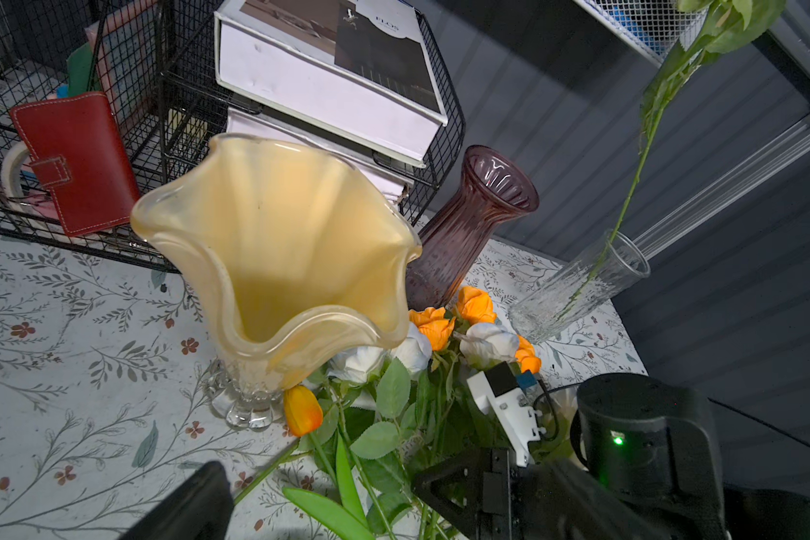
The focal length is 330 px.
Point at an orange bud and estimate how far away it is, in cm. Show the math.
Location: (301, 405)
Endpoints: (286, 417), (317, 401)
Apparent size = sqrt((317 - 286)**2 + (417 - 401)**2) = 35 px
Real size ~ 3.2 cm
Depth = focal length * real size / apparent size = 330 * 3.2 / 35 = 30.2 cm
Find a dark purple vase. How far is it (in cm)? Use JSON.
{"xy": [495, 197], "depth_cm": 32.5}
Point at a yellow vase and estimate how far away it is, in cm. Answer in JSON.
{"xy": [291, 247], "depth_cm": 24.9}
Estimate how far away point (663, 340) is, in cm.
69.9
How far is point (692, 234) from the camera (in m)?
0.69
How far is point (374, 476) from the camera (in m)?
0.34
